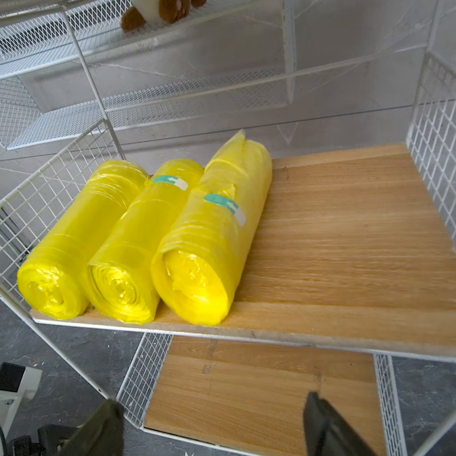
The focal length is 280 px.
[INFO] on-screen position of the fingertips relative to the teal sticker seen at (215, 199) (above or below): Below
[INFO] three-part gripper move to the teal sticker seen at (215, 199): Left 0 cm, up 4 cm, forward 10 cm
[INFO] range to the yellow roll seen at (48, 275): 17 cm
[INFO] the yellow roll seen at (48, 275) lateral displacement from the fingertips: Left 11 cm
